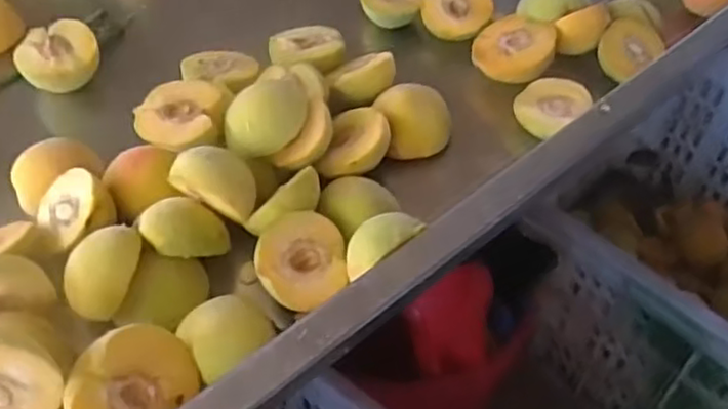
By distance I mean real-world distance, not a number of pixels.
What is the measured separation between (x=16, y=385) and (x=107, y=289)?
0.076 meters

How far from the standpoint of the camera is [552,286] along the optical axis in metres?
0.746

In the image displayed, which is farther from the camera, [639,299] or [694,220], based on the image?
[694,220]

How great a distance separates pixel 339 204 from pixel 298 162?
0.146 feet

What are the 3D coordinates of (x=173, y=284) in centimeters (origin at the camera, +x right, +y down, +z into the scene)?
(-11.6, 4.9, 45.4)

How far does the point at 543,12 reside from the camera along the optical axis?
595 millimetres

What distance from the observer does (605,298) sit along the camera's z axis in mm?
691

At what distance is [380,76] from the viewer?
56.0 cm

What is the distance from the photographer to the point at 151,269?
450 mm

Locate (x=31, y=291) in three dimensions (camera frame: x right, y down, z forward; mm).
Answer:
(-198, 52, 444)

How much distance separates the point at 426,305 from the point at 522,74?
0.195 metres

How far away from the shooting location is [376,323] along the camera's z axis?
41.2 cm

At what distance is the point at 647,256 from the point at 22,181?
676 millimetres

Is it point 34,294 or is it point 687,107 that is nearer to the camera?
point 34,294

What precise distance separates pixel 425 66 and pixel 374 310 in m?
0.292

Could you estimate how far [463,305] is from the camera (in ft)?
1.883

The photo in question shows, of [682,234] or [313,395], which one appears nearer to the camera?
[313,395]

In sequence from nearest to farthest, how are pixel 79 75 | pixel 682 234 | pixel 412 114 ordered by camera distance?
pixel 412 114, pixel 79 75, pixel 682 234

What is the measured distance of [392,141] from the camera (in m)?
0.532

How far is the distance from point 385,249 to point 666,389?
413mm

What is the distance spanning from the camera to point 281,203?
467mm

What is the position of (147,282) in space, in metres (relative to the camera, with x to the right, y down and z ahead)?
(-0.131, 0.047, 0.448)

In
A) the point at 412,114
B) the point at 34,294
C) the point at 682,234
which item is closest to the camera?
the point at 34,294
